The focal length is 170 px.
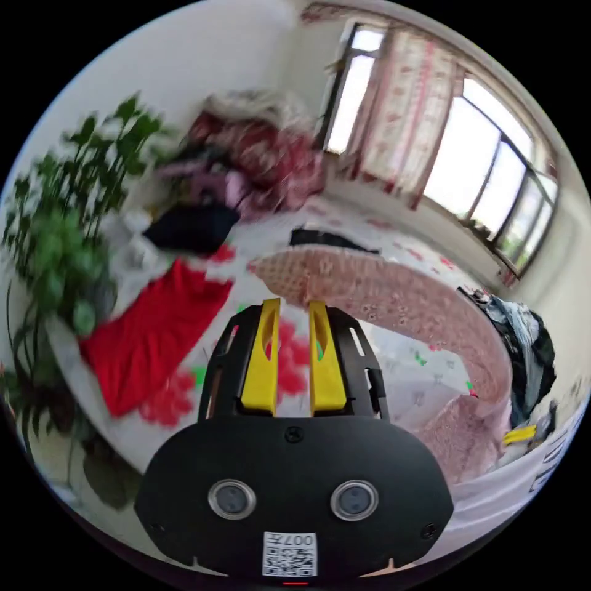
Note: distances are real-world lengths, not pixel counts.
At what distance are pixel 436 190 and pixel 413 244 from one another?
81.9 centimetres

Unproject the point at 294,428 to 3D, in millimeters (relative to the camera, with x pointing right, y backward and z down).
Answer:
(-1, -48, 42)

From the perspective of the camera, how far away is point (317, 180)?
1253 millimetres

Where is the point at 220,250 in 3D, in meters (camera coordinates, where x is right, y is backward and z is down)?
(-0.255, -0.532, -0.168)

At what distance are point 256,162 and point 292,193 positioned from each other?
34.4cm

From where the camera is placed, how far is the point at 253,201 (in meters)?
0.73

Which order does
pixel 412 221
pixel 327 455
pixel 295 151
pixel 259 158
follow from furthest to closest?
pixel 412 221 → pixel 295 151 → pixel 259 158 → pixel 327 455

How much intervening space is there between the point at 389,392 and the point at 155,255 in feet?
2.40

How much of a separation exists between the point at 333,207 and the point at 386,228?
47.5 cm

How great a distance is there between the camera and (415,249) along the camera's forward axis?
3.632ft

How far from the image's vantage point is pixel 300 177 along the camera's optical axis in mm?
1002

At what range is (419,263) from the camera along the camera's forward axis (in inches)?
37.08

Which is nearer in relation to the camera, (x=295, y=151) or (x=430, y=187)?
(x=295, y=151)

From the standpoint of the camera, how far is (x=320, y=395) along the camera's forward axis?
6.4 centimetres

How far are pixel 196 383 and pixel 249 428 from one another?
0.29 metres

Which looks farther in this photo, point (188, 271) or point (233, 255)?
point (233, 255)

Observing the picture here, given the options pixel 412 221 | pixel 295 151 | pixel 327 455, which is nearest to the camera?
pixel 327 455

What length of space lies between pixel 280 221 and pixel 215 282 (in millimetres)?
556

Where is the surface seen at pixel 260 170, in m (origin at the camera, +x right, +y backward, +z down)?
(-0.161, -0.641, -0.580)

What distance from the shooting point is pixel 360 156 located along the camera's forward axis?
3.691ft

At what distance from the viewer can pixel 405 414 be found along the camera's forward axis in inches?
11.76

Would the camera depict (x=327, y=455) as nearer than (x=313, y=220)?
Yes

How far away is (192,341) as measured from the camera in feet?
1.00
